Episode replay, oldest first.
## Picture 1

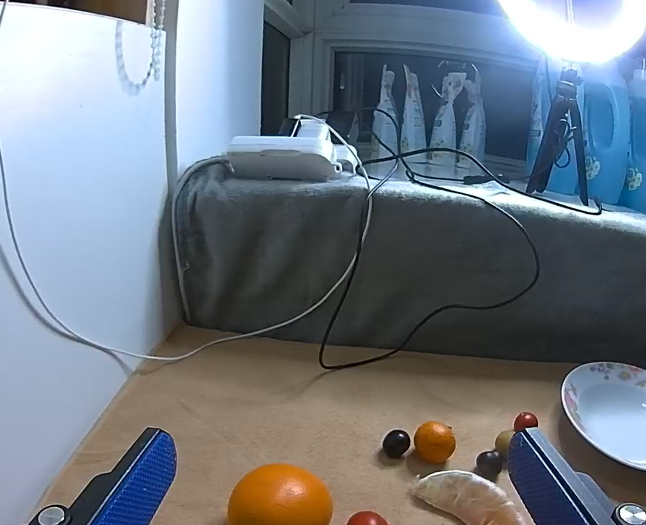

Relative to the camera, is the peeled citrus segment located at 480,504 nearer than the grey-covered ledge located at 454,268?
Yes.
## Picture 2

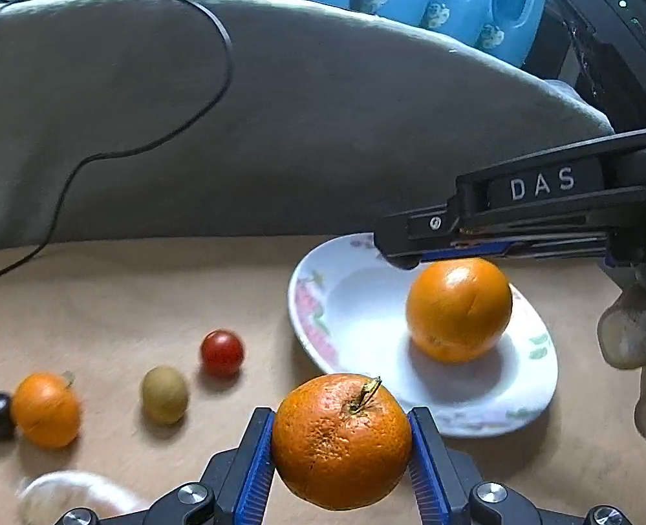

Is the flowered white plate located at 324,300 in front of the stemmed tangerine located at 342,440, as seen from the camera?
No.
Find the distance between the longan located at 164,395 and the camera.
16.5cm.
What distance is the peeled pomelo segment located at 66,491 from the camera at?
11.1cm.
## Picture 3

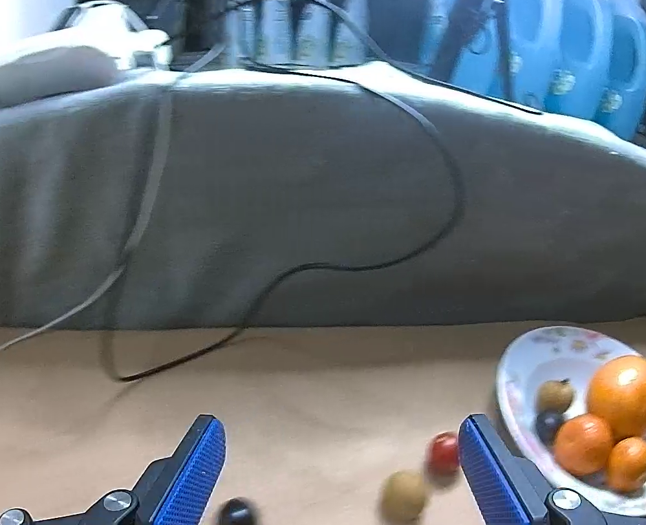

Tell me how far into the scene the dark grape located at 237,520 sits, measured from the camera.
16.0cm.
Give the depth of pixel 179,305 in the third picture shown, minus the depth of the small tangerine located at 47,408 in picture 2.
16.3cm.
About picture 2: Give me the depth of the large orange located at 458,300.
20.6cm.
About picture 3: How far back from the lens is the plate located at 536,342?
28.0cm.
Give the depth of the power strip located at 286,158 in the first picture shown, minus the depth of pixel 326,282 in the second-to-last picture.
18.2cm.
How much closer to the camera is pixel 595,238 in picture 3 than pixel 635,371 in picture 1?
4.9cm.
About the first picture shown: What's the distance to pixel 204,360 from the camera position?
43.5cm.
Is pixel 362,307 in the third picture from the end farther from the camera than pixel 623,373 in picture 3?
Yes.
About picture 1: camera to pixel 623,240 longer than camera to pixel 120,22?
Yes.
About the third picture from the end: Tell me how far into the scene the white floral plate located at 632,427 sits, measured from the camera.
29.2cm.
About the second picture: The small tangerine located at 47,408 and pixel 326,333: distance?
15.1cm.
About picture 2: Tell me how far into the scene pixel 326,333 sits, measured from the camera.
22.0cm.
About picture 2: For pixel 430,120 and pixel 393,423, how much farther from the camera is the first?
20.1cm.
